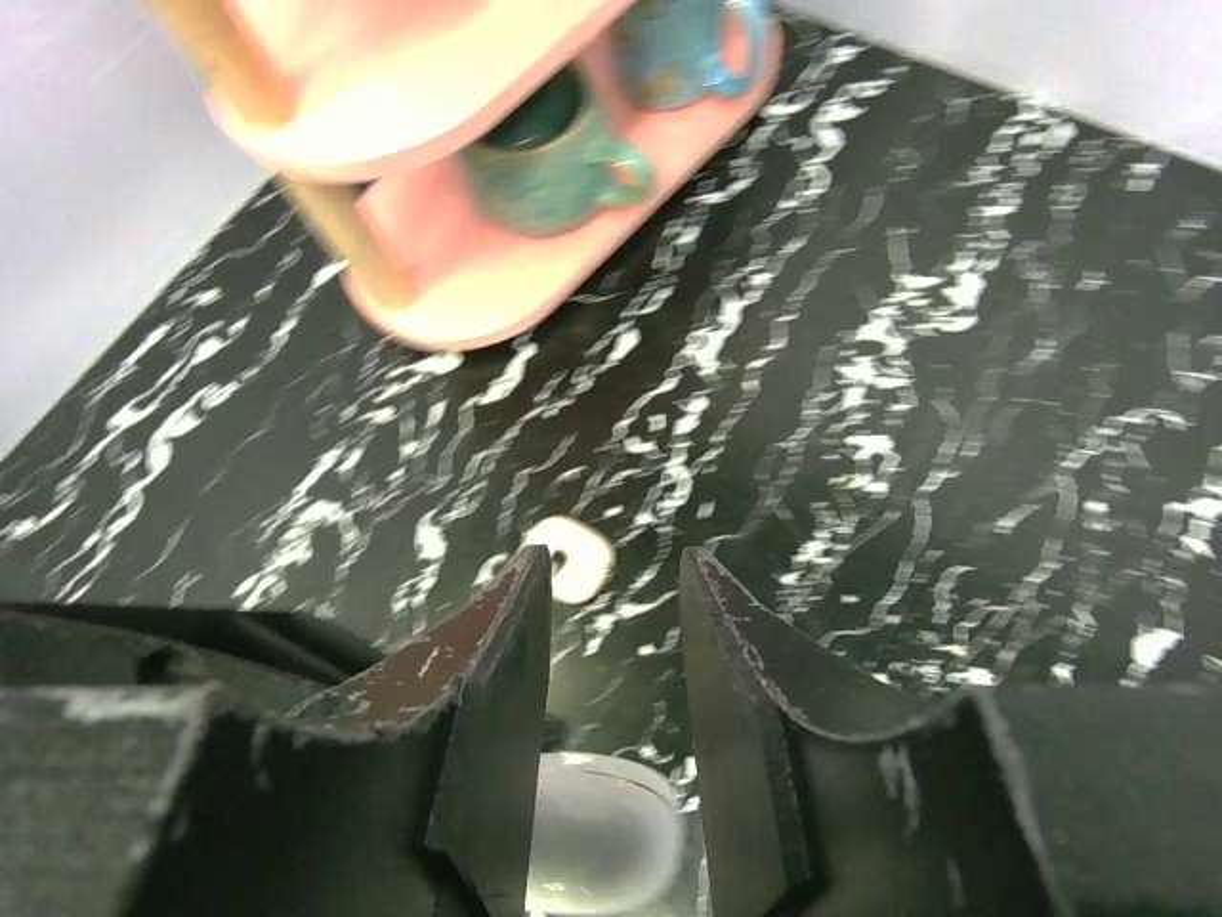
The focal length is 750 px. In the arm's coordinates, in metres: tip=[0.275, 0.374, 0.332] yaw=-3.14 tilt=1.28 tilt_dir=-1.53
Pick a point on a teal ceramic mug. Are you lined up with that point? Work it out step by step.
Teal ceramic mug: pixel (554, 163)
Spot straight below the gripper: (692, 709)
Offset right in the picture ≈ -0.065 m
Offset up in the picture ≈ 0.312 m
Picture right, in the arm's axes = (cos(yaw), sin(yaw)) = (cos(-3.14), sin(-3.14)) = (-1.000, -0.002)
Picture up, in the arm's axes = (-sin(yaw), cos(yaw)) = (0.002, -1.000)
Move = offset right * picture right + offset up * picture up = -0.065 * (-1.000, -0.002) + 0.312 * (0.002, -1.000) = (0.066, -0.312) m
Goal = tip + move = (0.275, 0.374) + (0.066, -0.312) = (0.341, 0.062) m
Length of the move = sqrt(0.066^2 + (-0.312)^2) = 0.319 m
Lined up (within 0.02 m)? 0.319 >= 0.02, so no
